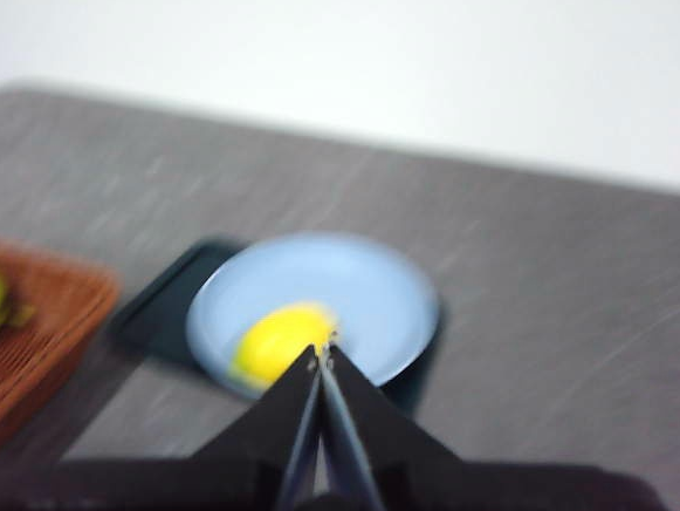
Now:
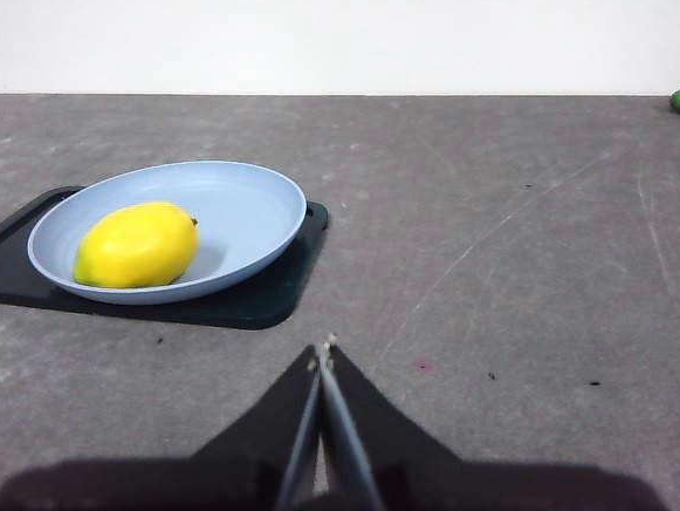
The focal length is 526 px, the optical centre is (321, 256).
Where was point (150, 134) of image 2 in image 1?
[280, 179]
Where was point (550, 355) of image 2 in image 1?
out of view
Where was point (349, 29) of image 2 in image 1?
[481, 95]
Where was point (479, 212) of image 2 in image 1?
[595, 335]
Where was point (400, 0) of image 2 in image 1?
[539, 75]
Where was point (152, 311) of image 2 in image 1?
hidden
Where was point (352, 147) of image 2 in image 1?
[471, 226]
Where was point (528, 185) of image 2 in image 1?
[648, 307]
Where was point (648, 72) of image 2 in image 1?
out of view
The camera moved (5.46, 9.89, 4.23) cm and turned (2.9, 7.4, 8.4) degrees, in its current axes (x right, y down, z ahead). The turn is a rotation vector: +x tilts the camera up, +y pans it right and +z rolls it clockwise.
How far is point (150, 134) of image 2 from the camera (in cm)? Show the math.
Same point in image 1: (280, 179)
Lens distortion: small
With the camera's turn undone = (280, 179) rotated by (-2.9, -7.4, -8.4) degrees = (202, 217)
Shift in y = 217 - 134 = 83 px
Pixels from centre = 217 - 256 = -39 px
Depth = (focal length * move down - pixels from centre * move ahead) / shift = (526 * 9.89 - (-39) * 4.23) / 83 = (5202.14 - (-164.97)) / 83 = 5367.11 / 83 = 64.7 cm
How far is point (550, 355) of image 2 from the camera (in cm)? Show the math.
Same point in image 1: out of view, so can't triangulate
Depth: about 30.2 cm
